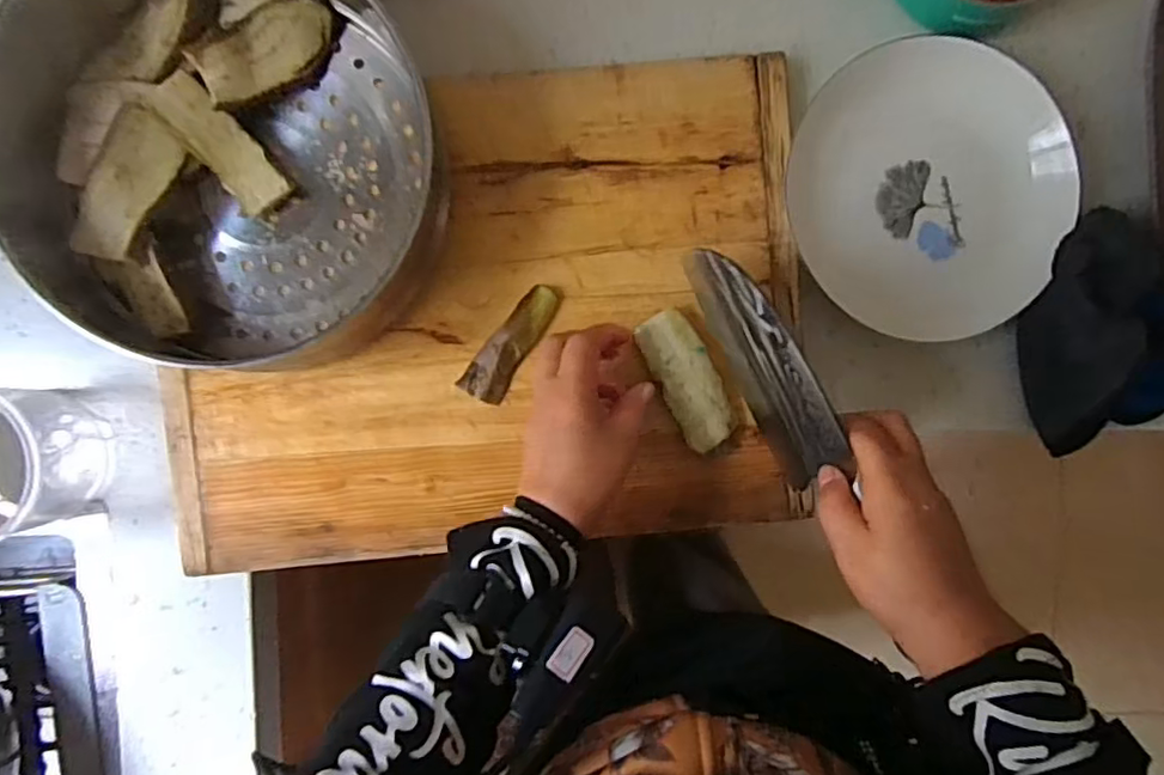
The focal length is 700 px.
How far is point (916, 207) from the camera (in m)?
0.461
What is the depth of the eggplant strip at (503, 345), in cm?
47.0
